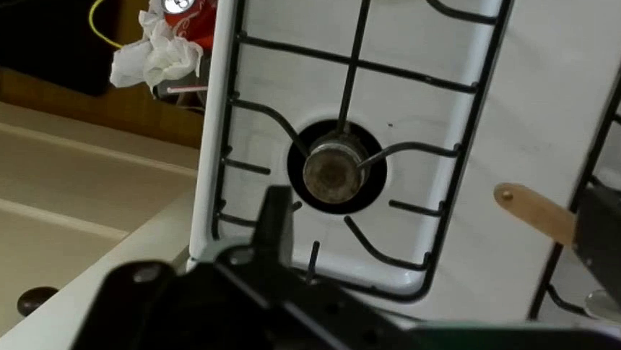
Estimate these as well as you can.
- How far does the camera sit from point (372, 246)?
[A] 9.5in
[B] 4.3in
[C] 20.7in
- C
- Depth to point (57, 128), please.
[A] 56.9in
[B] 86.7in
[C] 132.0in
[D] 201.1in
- A
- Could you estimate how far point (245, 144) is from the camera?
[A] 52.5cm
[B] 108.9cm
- A
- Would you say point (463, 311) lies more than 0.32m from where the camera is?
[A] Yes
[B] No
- A
